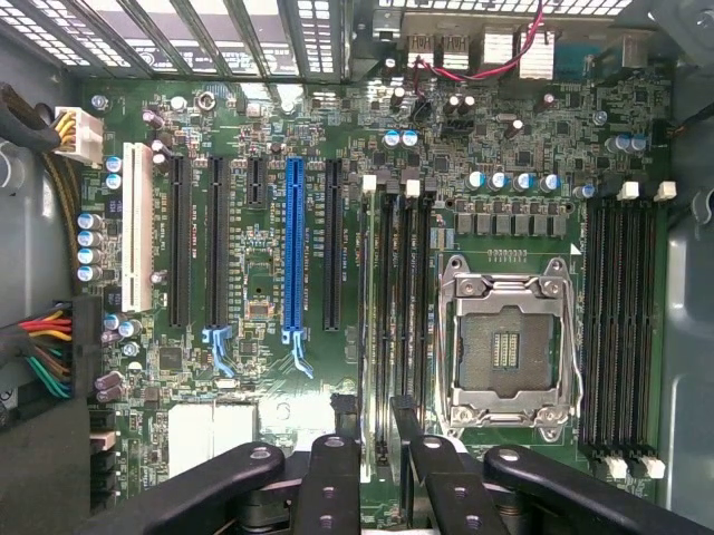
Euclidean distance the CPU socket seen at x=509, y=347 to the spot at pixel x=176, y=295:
7.2 inches
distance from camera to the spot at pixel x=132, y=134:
9.3 inches
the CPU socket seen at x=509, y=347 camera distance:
9.5 inches
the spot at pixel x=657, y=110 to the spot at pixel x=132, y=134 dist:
11.5 inches
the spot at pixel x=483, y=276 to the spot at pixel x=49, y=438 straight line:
8.6 inches
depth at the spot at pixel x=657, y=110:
9.6 inches
